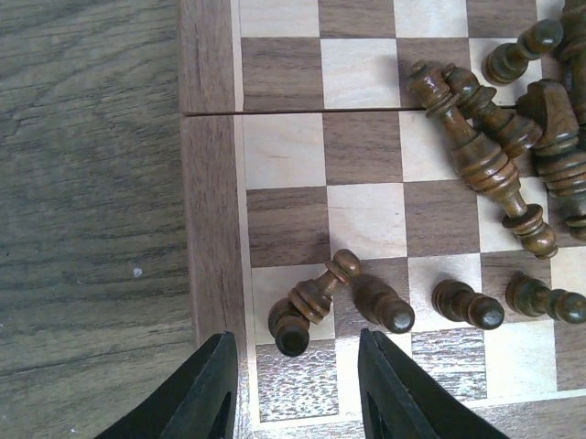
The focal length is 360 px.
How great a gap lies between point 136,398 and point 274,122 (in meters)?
0.132

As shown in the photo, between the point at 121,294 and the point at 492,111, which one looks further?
the point at 121,294

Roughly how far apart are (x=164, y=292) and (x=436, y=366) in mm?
118

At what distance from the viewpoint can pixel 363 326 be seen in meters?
0.140

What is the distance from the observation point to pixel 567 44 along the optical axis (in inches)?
5.59

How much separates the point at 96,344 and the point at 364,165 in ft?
0.451

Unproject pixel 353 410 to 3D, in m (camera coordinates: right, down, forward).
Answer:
(0.022, 0.073, 0.139)

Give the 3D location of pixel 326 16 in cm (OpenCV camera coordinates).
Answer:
(1.2, -8.1, 14.0)

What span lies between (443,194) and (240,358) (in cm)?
10.2

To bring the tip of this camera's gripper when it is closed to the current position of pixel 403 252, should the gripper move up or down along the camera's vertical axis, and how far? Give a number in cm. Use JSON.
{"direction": "up", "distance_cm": 2.3}

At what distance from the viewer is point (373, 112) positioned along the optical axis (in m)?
0.141

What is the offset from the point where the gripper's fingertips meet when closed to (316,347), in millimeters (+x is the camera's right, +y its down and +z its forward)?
(7, 13, 43)

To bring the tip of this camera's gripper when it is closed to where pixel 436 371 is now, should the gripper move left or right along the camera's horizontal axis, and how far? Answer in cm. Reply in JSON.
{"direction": "right", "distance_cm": 5.5}

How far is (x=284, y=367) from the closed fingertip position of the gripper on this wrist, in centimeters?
4.7

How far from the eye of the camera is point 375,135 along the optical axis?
0.141 meters

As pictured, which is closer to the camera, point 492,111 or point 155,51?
point 492,111

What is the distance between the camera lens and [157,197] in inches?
6.23

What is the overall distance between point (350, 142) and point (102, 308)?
0.127m

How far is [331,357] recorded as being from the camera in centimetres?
13.9

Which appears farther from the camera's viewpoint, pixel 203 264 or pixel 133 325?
pixel 133 325

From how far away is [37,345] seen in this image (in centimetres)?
15.3

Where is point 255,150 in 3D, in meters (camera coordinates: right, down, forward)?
(-0.015, -0.027, 0.137)

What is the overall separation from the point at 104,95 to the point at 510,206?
174mm

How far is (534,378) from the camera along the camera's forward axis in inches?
5.75

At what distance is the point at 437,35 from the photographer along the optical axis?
0.471ft
